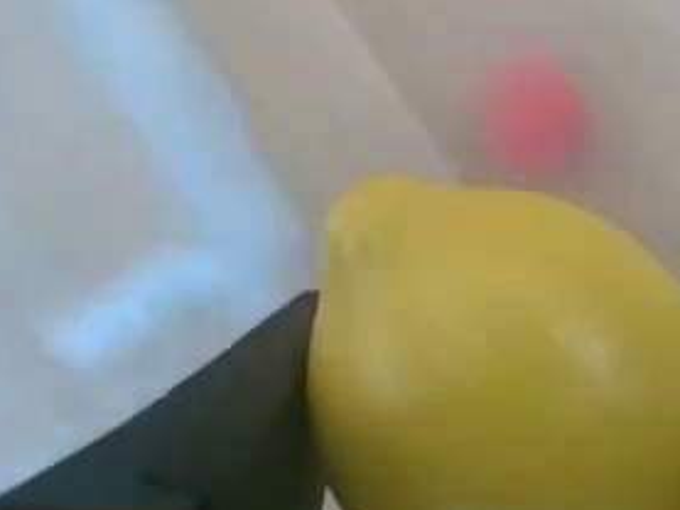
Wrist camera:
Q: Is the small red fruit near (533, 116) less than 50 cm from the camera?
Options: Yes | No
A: Yes
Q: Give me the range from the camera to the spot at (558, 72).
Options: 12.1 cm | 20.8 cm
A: 20.8 cm
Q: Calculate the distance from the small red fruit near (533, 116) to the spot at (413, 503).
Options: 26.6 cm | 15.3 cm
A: 15.3 cm
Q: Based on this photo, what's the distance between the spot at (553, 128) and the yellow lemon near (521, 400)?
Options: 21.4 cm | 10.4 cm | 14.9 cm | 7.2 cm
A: 14.9 cm
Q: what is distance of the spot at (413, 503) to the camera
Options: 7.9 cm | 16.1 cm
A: 7.9 cm
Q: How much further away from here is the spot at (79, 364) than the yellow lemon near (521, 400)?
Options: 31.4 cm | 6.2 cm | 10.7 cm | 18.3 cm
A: 18.3 cm
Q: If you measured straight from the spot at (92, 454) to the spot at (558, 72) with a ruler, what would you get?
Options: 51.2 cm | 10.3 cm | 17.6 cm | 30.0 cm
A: 17.6 cm
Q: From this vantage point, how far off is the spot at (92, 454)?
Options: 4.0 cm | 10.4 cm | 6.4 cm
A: 6.4 cm
